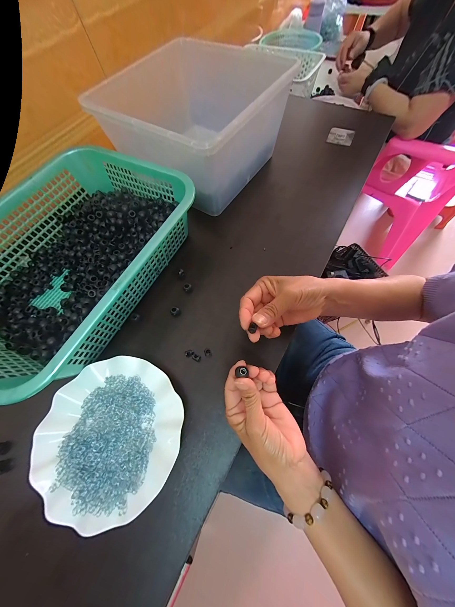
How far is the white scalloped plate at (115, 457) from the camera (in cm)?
26.2
